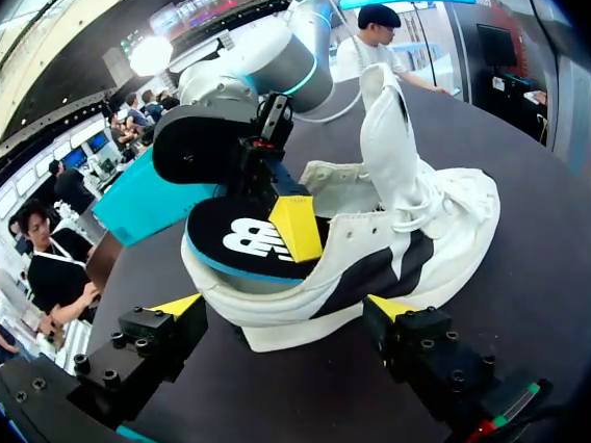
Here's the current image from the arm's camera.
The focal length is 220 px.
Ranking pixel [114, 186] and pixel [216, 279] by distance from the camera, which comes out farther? pixel [114, 186]
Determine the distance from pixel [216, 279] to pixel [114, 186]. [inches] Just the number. 21.9
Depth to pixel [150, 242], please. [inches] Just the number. 16.0
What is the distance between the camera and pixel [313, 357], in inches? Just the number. 6.4
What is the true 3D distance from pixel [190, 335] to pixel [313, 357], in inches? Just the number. 4.8
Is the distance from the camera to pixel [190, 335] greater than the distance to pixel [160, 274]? no
